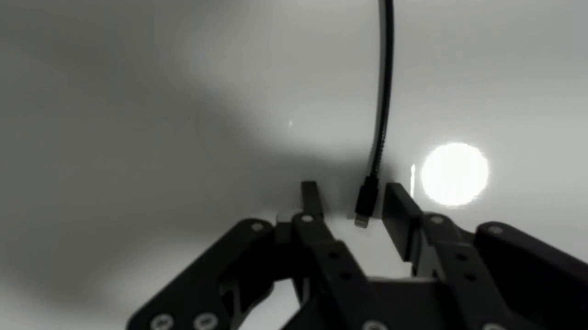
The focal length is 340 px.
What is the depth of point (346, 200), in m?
0.176
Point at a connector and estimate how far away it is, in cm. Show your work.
Position in the image: (368, 191)
Edge pixels: (360, 227), (372, 176)
Size in the image = √((372 - 360)² + (227 - 176)²) = 52 px
Physical size ≈ 2.8 cm
Distance = focal length · physical size / size in the image = 340 · 2.8 / 52 = 18.3 cm
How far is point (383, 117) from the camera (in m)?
0.164
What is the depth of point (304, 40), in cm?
15.9
